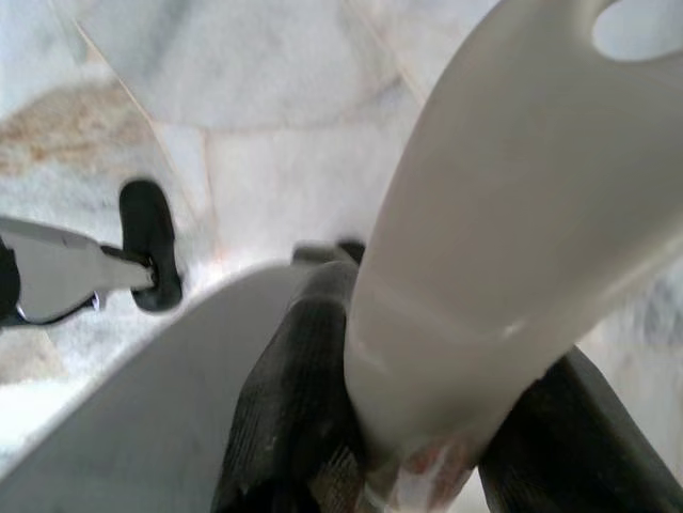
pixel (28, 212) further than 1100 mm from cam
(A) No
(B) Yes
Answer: A
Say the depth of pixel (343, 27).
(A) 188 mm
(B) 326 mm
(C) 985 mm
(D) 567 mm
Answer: D
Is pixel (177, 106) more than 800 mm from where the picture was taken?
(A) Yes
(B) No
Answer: B
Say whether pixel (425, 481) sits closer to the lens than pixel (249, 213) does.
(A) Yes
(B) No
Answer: A
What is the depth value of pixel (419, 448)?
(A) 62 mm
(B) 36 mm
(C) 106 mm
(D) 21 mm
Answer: A
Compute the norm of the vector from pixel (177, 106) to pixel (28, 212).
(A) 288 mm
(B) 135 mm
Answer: A
